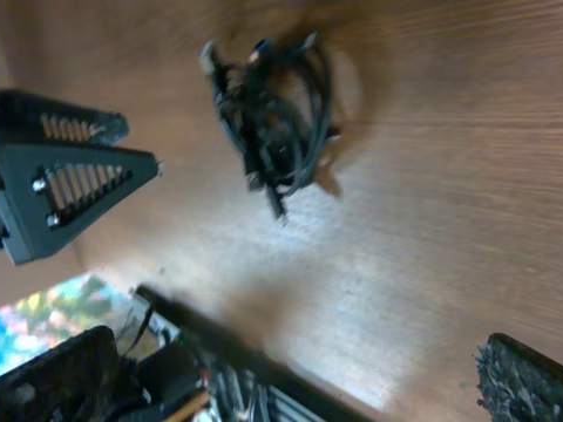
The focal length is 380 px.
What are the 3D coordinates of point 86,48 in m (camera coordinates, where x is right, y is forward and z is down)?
(-0.240, 0.479, -0.200)

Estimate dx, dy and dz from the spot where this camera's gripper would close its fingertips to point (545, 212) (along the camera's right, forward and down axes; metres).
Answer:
(0.117, 0.074, -0.034)

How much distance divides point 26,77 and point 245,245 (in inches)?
24.43

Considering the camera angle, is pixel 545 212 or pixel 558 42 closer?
pixel 558 42

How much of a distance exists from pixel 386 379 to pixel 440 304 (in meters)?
0.094

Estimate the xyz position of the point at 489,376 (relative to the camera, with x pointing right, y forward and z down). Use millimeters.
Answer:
(50, 88, 40)

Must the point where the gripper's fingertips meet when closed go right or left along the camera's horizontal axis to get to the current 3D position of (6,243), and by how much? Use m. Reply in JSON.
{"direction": "left", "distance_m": 0.147}

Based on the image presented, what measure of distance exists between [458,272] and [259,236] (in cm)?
17.8

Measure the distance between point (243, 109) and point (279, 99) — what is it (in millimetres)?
26

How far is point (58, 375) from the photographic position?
7.5 centimetres

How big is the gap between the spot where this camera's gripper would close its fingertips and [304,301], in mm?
237

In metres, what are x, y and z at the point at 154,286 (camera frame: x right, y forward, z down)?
(-0.194, 0.595, 0.116)

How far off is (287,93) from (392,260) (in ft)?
0.434

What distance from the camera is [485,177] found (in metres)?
0.183

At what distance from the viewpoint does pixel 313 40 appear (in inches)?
8.98

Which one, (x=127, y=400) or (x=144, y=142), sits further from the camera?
(x=144, y=142)

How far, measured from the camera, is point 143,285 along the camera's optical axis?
631mm

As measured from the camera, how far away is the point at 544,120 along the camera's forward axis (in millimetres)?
157

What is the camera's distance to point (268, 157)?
0.270m

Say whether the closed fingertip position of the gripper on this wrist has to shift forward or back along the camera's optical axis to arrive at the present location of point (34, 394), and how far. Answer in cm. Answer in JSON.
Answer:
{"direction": "back", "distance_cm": 2.6}

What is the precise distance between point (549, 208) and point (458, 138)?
0.173ft

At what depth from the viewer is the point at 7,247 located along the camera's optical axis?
205 millimetres

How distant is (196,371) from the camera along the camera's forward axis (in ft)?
1.512

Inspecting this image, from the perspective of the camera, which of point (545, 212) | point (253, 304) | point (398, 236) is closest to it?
point (545, 212)

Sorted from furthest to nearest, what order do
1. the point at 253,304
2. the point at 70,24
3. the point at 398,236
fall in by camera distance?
the point at 70,24 > the point at 253,304 > the point at 398,236

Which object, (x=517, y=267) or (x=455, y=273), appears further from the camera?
(x=455, y=273)

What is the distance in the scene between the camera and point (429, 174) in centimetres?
20.4
